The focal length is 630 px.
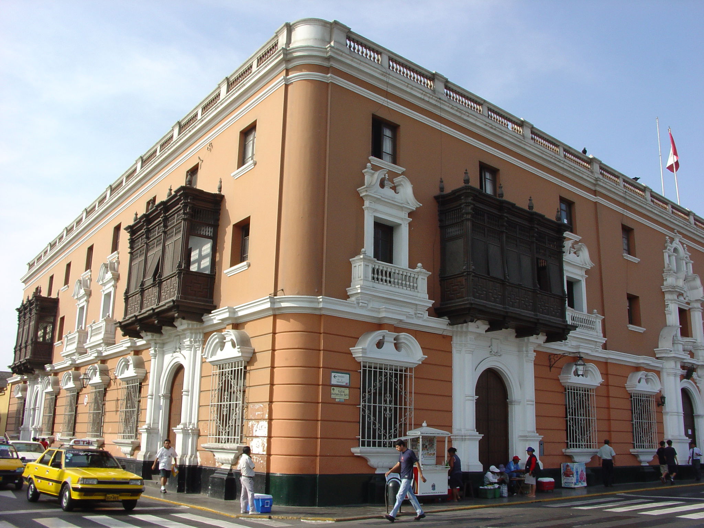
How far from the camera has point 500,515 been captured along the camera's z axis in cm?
1413

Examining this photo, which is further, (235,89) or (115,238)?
(115,238)

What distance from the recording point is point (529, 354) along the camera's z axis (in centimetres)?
2025

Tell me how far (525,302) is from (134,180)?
55.5 feet

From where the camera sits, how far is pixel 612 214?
25.8 meters

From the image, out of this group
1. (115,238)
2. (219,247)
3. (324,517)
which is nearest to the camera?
(324,517)

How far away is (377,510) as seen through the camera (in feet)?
46.9

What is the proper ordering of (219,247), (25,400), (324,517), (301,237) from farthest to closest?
(25,400)
(219,247)
(301,237)
(324,517)

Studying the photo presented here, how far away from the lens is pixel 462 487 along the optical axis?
17094 mm

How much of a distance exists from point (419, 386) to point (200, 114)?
1221 cm

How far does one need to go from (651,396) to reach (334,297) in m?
15.9

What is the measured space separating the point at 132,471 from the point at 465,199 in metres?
14.3

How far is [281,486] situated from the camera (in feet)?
48.2

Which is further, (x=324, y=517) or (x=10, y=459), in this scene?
(x=10, y=459)

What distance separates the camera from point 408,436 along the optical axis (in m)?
15.9

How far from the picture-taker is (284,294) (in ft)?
52.1

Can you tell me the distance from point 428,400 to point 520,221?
259 inches

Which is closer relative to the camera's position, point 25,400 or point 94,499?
point 94,499

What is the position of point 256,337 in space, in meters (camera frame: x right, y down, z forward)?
(-2.48, 1.92, 16.47)

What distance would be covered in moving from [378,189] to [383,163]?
2.98 feet

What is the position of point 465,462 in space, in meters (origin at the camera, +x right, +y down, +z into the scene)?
(3.15, 5.50, 17.52)

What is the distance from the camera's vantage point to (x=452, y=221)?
18734mm

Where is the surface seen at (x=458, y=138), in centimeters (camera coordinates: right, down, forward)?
(343, -403, 2038)
